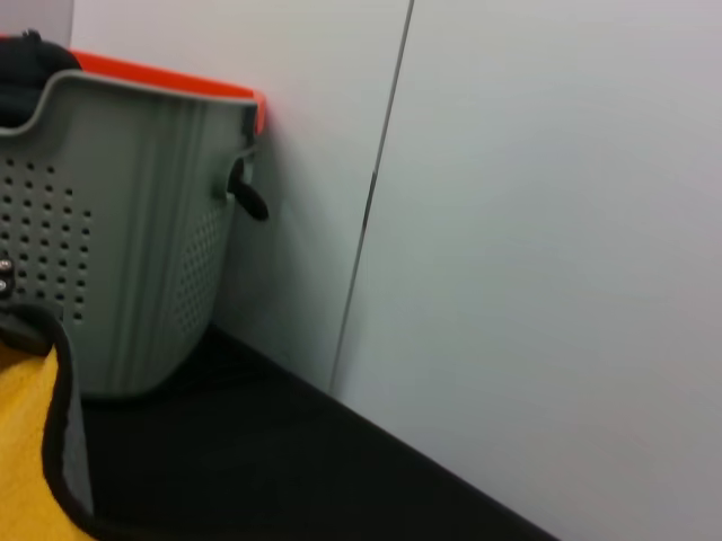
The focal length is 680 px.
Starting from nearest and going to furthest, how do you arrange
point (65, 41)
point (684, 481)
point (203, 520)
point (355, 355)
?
point (203, 520), point (684, 481), point (355, 355), point (65, 41)

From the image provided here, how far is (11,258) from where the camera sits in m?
0.384

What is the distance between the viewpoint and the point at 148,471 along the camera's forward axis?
0.391 meters

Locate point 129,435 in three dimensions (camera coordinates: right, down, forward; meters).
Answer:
(-0.146, 0.100, 0.421)

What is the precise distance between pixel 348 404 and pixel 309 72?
0.282 meters

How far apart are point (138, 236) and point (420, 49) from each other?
0.251 meters

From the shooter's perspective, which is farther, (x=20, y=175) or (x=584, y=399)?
(x=584, y=399)

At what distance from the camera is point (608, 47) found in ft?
1.431

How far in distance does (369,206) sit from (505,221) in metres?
0.120

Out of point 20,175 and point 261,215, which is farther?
point 261,215

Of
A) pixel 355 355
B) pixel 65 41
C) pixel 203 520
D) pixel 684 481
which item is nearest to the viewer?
pixel 203 520

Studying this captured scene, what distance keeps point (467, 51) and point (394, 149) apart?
9.1 cm

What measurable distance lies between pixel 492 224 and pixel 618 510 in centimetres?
21.0

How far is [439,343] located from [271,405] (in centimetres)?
13.6

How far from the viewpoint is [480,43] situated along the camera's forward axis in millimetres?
486

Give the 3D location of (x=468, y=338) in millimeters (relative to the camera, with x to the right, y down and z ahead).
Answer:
(75, 50, 512)

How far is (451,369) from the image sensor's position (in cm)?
52.3

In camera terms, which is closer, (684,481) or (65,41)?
(684,481)

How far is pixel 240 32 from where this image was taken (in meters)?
0.601

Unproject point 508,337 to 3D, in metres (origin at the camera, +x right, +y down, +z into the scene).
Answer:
(0.101, 0.047, 0.493)

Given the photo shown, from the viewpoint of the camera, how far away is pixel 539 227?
47.1 centimetres

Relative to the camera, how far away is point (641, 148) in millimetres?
430

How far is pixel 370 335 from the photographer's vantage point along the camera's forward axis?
565mm
